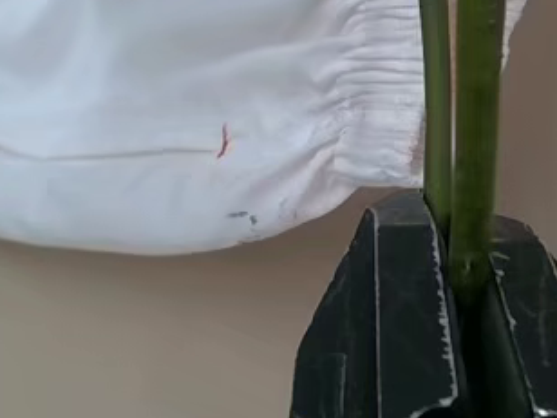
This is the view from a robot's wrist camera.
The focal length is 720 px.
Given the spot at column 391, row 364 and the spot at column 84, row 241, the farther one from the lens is the spot at column 84, row 241.
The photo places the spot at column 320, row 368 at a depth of 6 centimetres.
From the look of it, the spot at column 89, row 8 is 28 centimetres from the camera.
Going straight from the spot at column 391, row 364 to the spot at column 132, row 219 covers 18 centimetres.
